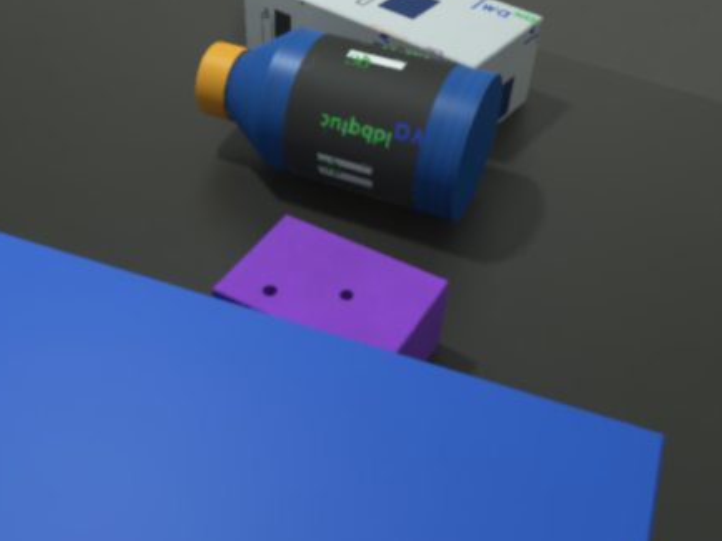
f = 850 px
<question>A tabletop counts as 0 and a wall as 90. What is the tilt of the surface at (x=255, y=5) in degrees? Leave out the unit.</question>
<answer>90</answer>
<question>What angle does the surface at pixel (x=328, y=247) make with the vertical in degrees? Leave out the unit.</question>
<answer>90</answer>
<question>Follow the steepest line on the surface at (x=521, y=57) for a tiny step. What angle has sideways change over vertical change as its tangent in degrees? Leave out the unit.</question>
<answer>0</answer>
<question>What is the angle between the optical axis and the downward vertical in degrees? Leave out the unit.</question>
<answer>46</answer>
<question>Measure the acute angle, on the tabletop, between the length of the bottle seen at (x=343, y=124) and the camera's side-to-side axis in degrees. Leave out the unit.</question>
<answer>23</answer>
